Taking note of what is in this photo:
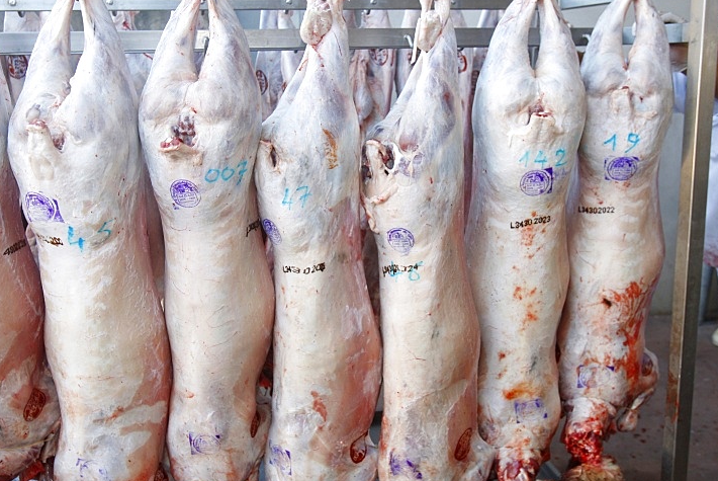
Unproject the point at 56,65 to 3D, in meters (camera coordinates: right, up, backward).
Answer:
(-0.71, 0.41, -1.59)

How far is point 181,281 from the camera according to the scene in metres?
1.70

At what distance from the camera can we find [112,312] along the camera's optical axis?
1.64 m

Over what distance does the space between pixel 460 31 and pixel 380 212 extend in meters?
0.70

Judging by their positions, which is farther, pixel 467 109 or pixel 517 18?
pixel 467 109

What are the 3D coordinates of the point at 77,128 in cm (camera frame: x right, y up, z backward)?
(-63, 25, -150)

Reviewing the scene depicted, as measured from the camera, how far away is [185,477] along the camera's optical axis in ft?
6.11

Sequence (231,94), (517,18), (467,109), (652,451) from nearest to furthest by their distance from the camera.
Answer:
(231,94)
(517,18)
(467,109)
(652,451)

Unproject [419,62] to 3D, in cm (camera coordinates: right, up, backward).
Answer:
(15, 46, -177)

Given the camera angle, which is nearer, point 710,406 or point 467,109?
point 467,109

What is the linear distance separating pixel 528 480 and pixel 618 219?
2.64 feet

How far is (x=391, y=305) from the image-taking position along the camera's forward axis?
184 centimetres

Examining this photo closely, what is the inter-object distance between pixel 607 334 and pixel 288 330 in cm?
99

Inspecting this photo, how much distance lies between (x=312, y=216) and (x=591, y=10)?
4.28 metres

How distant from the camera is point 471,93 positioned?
104 inches

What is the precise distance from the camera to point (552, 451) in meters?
3.96

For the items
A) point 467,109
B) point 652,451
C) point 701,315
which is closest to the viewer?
point 467,109

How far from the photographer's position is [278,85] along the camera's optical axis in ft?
9.07

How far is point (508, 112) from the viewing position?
178cm

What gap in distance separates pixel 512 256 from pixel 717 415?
3325 mm

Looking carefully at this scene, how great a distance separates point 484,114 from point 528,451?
1.01 m

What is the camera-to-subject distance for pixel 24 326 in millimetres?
1714

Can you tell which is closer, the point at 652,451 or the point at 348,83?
the point at 348,83
